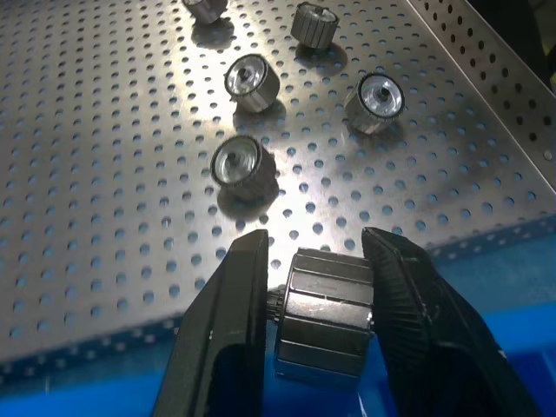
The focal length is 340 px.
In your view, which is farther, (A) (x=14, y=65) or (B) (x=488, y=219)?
(A) (x=14, y=65)

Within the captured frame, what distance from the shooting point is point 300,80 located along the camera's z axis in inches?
10.71

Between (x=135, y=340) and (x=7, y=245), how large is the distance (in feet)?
0.38

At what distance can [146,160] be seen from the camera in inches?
9.58

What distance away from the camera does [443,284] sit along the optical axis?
74 mm

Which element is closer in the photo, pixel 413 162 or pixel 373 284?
pixel 373 284

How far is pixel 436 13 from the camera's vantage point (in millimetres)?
280

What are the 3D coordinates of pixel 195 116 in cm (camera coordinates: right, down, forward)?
(-6.2, -7.2, 25.9)

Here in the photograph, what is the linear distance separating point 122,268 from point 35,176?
10.9 centimetres

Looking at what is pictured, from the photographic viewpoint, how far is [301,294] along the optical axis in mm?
88

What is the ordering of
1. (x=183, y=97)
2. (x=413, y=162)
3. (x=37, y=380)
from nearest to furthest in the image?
(x=37, y=380), (x=413, y=162), (x=183, y=97)

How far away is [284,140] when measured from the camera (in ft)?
0.80

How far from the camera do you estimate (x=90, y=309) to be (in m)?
0.20

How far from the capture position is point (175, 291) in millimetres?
201

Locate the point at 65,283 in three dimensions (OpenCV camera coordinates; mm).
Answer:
(-130, 44, 207)

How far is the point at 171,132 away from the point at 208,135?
2.9 centimetres

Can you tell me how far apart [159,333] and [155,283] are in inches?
1.15

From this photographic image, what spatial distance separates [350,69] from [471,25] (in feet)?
0.30

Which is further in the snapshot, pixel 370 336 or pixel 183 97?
pixel 183 97

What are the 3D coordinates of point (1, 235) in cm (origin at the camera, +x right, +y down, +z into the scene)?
(-18.6, 1.6, 22.7)

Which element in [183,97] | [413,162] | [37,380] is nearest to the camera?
[37,380]

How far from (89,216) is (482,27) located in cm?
30.5

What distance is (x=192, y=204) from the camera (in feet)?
0.74
